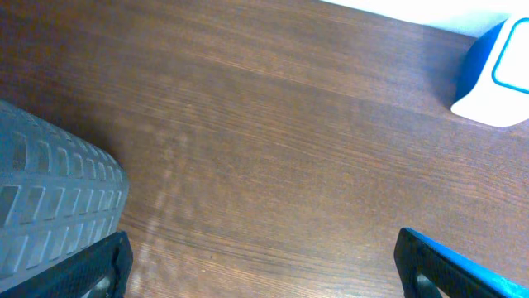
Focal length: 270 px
To bring the tool in line with the grey ribbed basket located at [64, 182], nudge it left.
The grey ribbed basket located at [64, 182] lies ahead of the gripper tips, along the gripper axis, by 11.8 centimeters.
